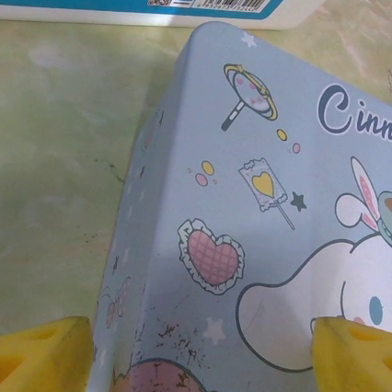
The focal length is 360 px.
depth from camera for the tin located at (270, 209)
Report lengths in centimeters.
10.2 centimeters.

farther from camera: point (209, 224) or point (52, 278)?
Point (52, 278).

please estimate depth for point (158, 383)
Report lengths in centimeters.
7.6 centimeters.

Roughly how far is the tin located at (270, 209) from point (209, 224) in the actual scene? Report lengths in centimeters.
2.0 centimeters.

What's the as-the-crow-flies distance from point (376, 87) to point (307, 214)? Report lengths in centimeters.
23.0 centimeters.

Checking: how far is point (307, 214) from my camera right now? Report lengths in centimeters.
10.7 centimeters.

